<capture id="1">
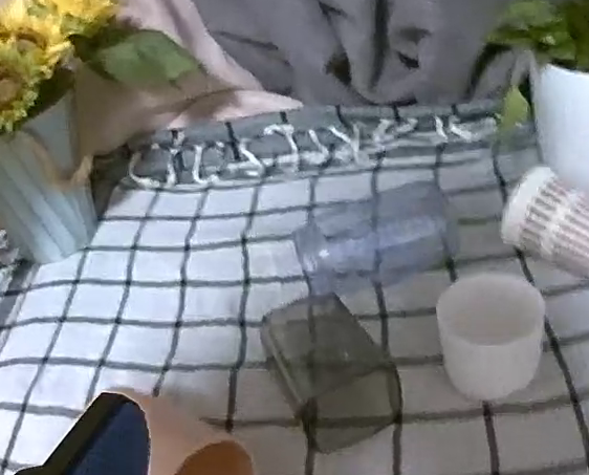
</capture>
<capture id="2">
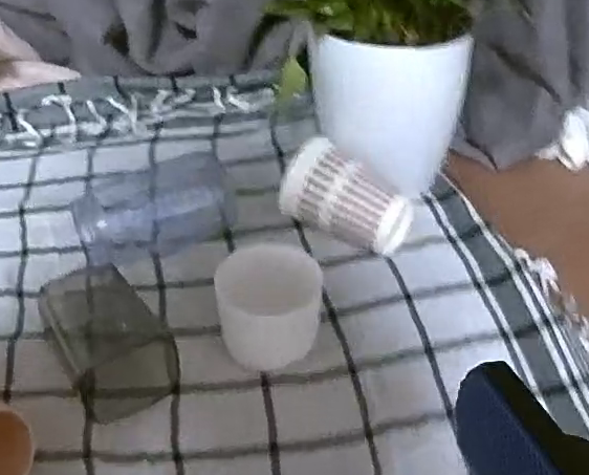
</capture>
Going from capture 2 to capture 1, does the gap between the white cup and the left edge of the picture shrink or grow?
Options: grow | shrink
grow
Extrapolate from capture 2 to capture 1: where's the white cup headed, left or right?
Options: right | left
right
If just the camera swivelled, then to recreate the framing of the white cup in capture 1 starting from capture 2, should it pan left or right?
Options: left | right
left
